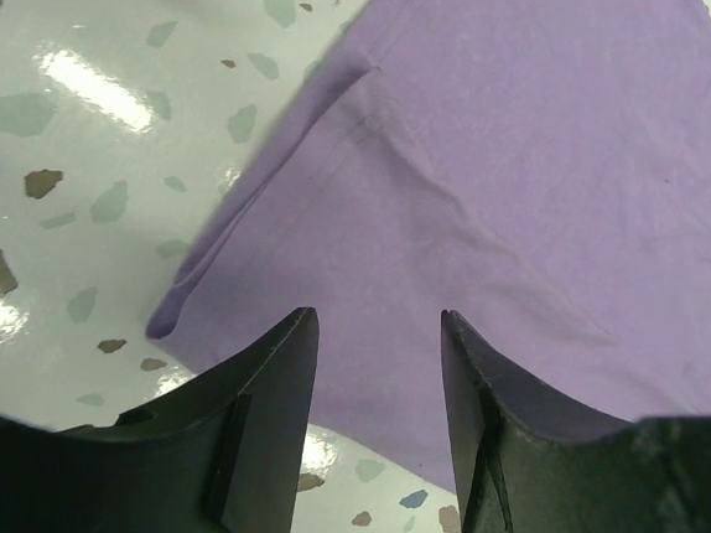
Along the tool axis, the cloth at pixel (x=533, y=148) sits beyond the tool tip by 13.4 centimeters.
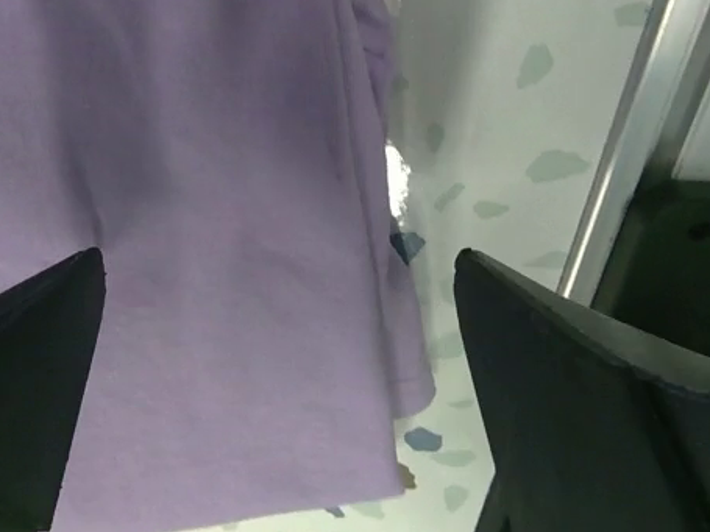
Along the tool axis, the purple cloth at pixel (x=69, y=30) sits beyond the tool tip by 3.3 centimeters.
